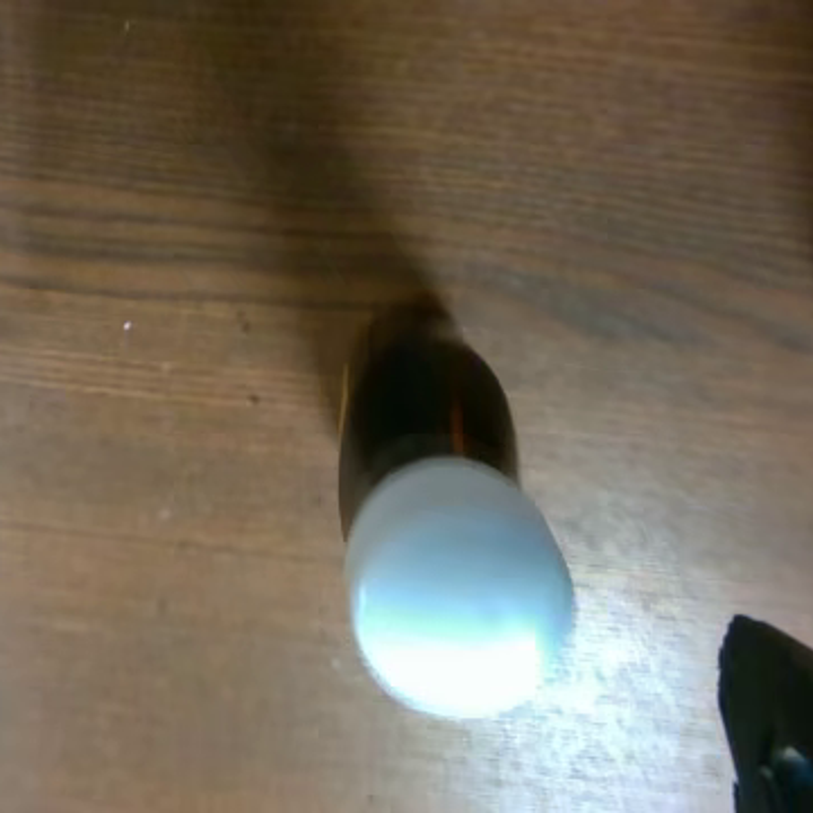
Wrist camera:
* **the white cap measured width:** 2.8 cm.
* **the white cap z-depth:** 9.2 cm.
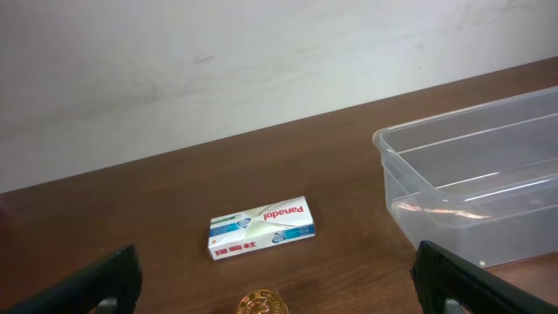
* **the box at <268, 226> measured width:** 4.7 cm.
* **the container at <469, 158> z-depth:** 33.2 cm.
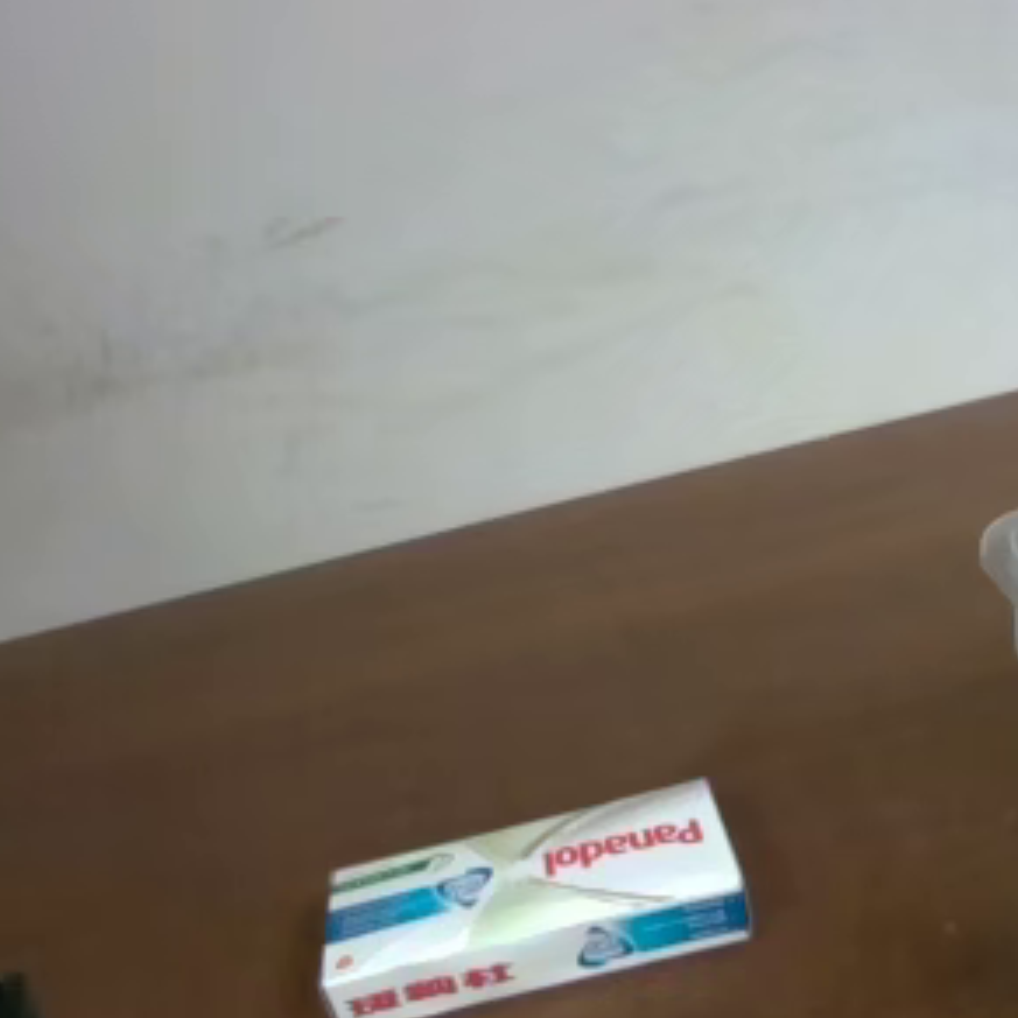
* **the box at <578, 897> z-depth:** 32.6 cm.
